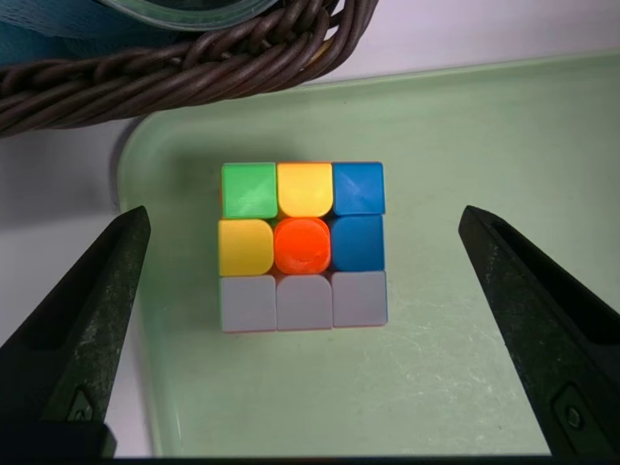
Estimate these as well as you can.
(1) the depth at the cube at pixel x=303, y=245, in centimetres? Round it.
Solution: 14 cm.
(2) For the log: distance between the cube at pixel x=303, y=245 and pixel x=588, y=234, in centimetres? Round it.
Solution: Straight line: 16 cm.
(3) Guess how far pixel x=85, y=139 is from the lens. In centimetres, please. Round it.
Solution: Roughly 18 cm.
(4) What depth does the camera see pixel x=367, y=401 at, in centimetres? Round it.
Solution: It's about 20 cm away.
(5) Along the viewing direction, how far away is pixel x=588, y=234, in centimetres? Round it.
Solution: Roughly 22 cm from the viewpoint.
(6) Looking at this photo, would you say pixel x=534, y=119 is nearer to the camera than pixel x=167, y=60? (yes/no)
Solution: No.
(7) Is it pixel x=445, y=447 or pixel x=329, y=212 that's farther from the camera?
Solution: Pixel x=445, y=447, by depth.
